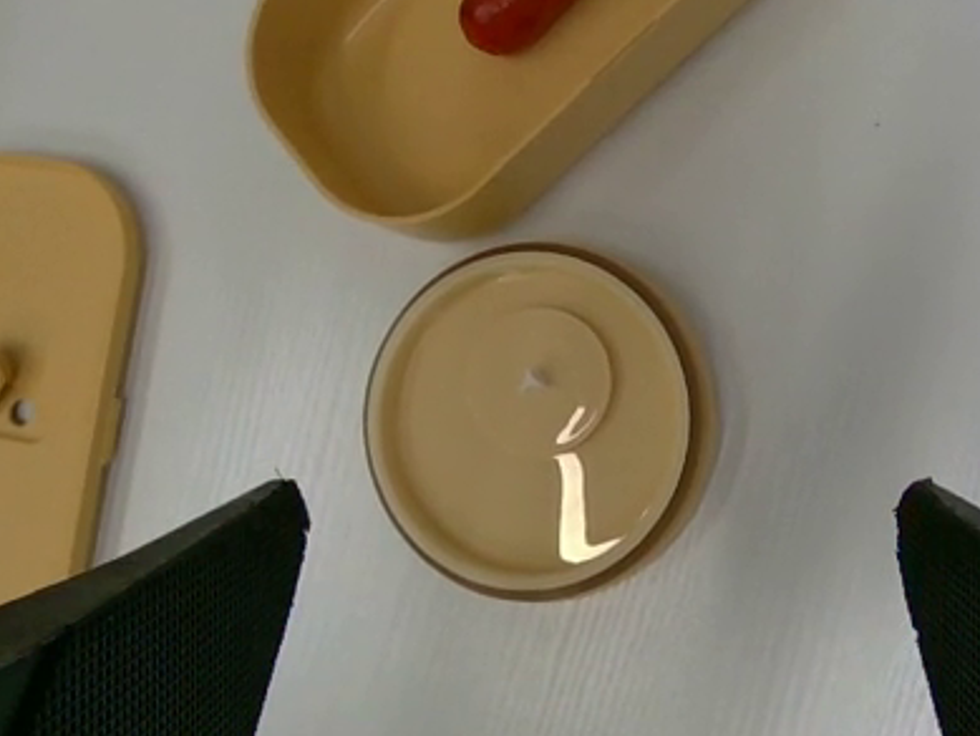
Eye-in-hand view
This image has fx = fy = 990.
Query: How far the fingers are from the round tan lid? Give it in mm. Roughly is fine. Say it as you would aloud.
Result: one hundred sixty millimetres
